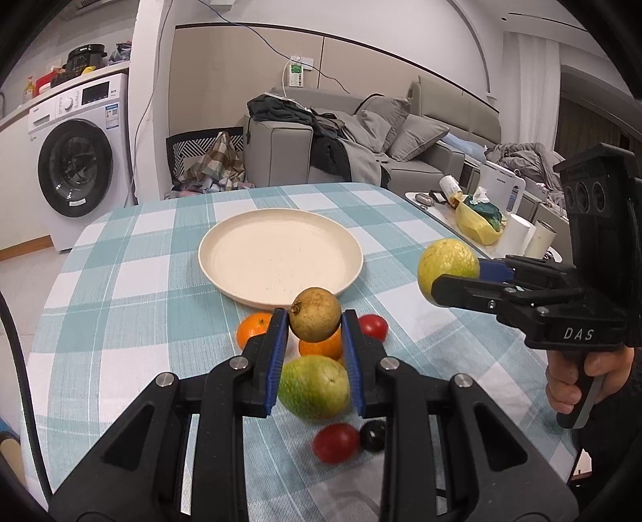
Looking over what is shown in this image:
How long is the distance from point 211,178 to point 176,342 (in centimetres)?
133.2

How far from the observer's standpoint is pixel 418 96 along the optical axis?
1564mm

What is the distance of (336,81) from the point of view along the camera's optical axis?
1.381 m

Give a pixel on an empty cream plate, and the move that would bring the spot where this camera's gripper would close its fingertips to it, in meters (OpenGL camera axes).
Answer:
[281,259], offset (-0.041, 0.025, -0.176)

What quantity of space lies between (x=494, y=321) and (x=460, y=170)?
1.564m

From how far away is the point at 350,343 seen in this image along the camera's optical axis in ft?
0.306

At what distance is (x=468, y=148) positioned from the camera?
157.2 cm

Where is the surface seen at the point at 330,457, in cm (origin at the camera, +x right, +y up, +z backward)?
(1.0, -13.1, -11.6)

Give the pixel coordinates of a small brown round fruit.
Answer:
[316, 314]

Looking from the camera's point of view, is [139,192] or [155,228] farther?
[139,192]

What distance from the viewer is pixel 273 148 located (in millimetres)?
903

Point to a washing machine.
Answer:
(76, 160)

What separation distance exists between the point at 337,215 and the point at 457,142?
175.3cm

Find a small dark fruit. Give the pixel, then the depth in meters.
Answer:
(373, 436), 0.128 meters

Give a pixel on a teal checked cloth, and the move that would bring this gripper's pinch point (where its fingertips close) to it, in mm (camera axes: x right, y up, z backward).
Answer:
[120, 321], offset (-203, -39, -62)

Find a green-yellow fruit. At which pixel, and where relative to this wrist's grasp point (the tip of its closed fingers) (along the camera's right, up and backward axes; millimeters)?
(314, 387), offset (0, -50, -6)

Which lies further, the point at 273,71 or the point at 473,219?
the point at 273,71

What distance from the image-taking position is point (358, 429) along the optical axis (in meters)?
0.149

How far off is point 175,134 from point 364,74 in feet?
4.418

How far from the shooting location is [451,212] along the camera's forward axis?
0.782 meters

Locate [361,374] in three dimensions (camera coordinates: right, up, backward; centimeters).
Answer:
(1.6, -4.1, -7.4)

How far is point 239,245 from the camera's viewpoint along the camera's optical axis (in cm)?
31.5
